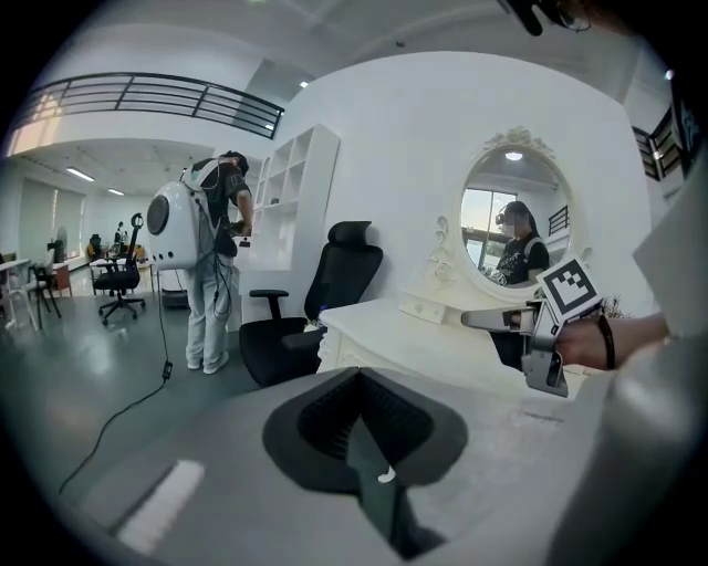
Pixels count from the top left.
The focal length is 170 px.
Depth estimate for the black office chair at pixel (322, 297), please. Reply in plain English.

That's 39.8 inches.

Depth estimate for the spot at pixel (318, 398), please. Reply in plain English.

That's 2.6 inches.

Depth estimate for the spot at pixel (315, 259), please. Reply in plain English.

That's 50.7 inches.

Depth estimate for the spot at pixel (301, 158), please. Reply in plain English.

That's 45.7 inches.

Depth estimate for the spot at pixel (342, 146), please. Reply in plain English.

That's 45.0 inches.

